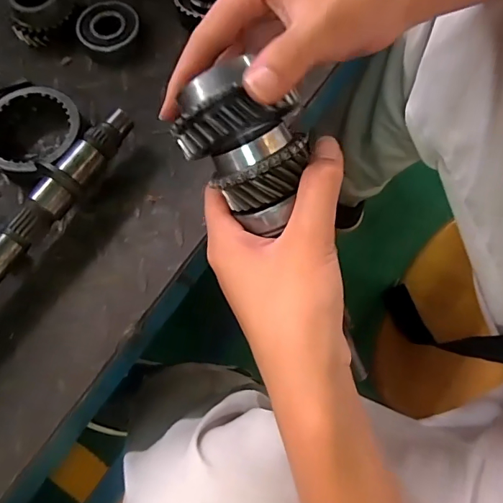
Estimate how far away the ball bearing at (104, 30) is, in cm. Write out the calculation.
Edges: (75, 27), (139, 27)
Physical span ≈ 5.1 cm
Apparent span = 139 - 75 = 64 px
Focal length ≈ 450 px
Depth = focal length · physical span / apparent span = 450 · 5.1 / 64 = 35.9 cm
